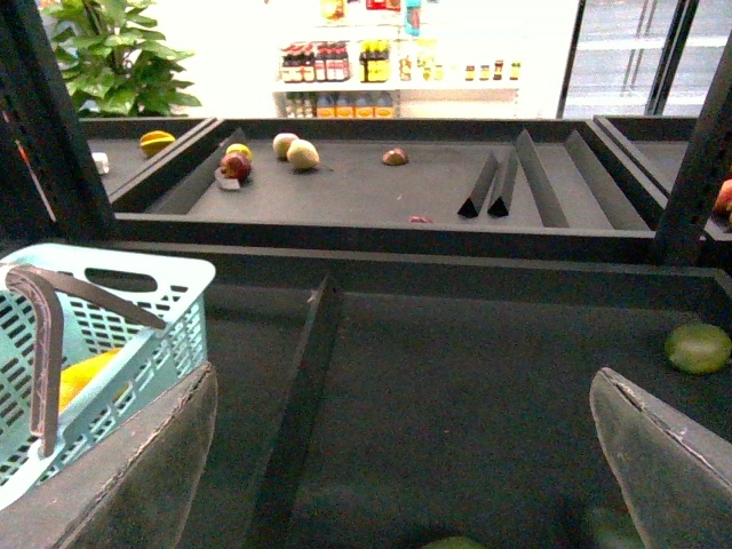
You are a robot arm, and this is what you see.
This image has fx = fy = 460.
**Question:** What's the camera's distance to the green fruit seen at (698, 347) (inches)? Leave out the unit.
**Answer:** 24.2

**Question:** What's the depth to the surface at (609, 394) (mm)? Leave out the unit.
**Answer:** 93

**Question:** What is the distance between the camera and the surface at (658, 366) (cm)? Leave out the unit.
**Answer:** 65.3

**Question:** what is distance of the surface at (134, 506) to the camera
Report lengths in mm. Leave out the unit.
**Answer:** 70

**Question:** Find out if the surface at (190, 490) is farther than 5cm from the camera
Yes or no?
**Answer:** yes

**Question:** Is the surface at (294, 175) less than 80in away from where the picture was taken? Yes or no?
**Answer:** yes

